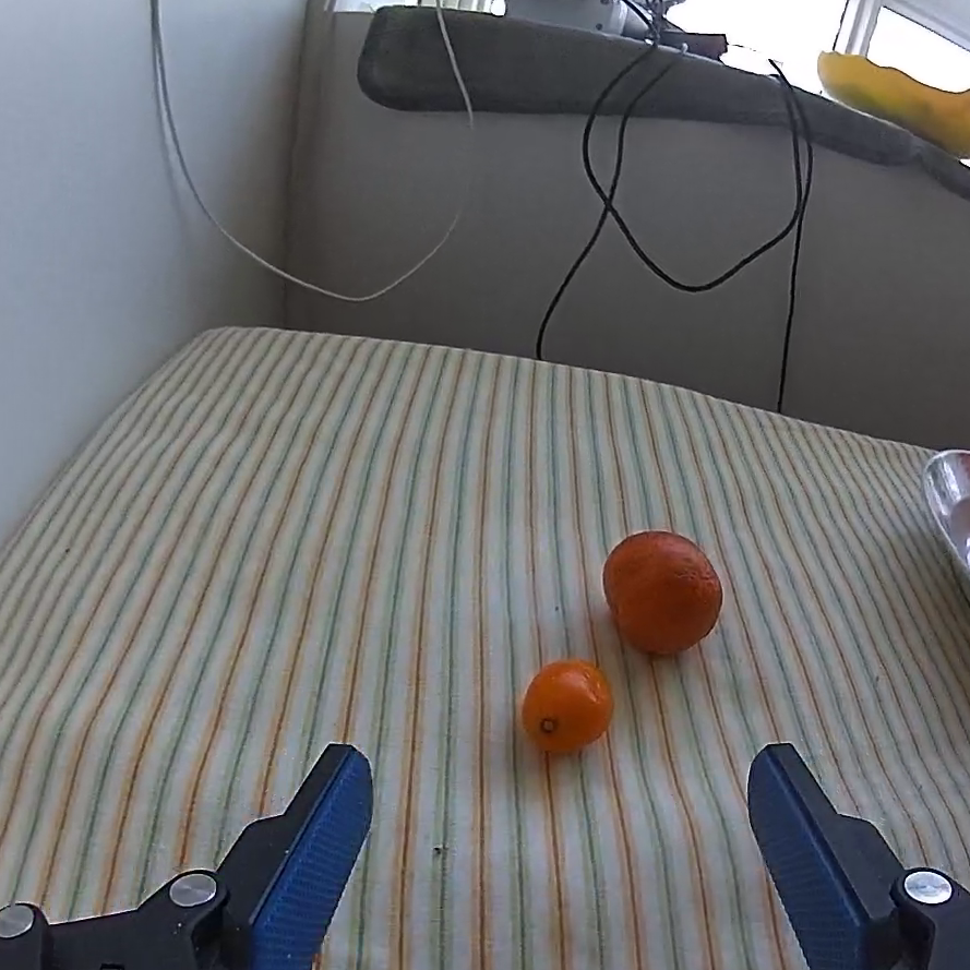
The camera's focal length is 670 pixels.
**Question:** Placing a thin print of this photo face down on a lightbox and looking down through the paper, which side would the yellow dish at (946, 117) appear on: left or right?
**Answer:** left

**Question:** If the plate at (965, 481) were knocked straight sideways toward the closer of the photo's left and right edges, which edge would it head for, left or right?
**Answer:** right

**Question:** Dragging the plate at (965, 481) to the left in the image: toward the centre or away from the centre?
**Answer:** toward the centre

